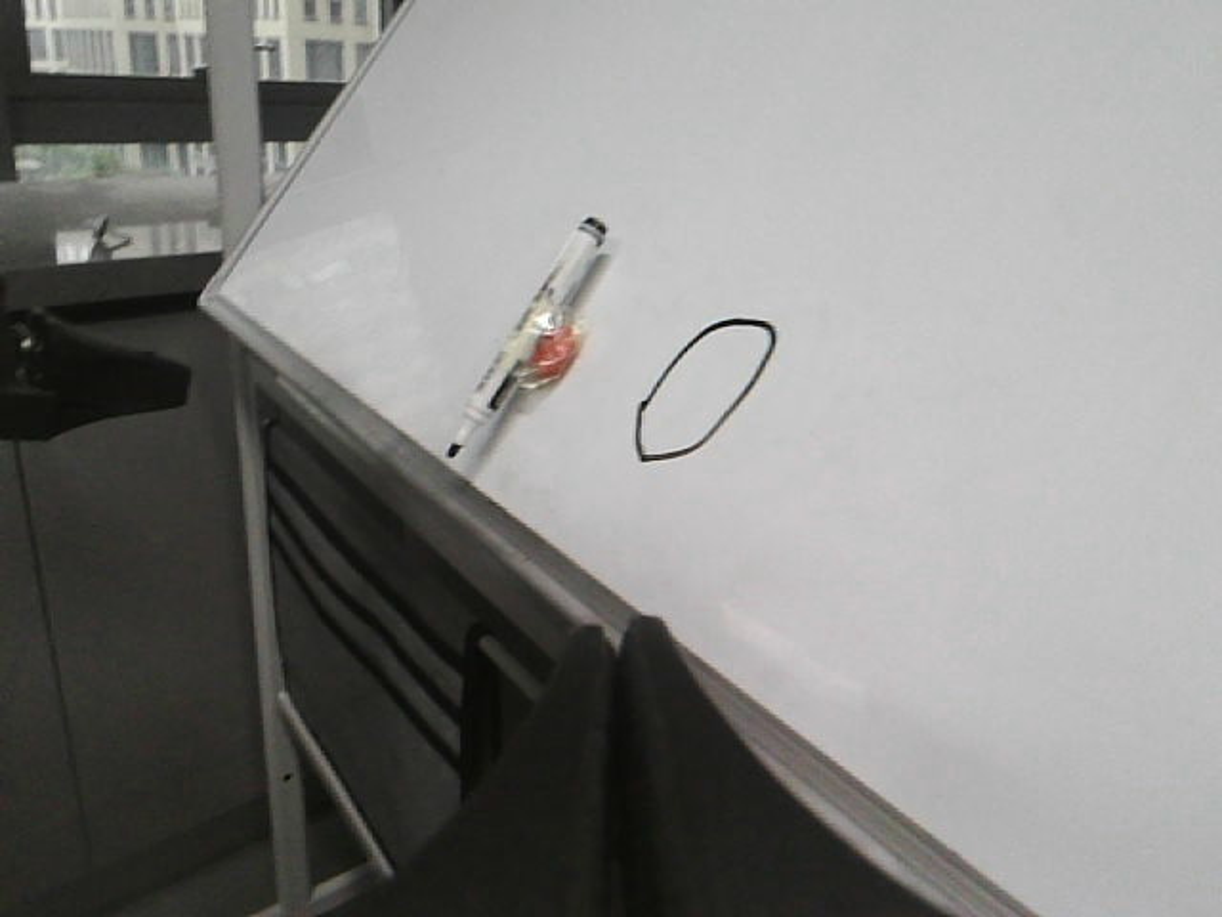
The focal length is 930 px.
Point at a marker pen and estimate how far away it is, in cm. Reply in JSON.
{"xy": [545, 314], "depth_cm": 46.0}
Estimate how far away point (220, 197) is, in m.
0.806
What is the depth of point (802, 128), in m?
0.426
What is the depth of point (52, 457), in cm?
96.7
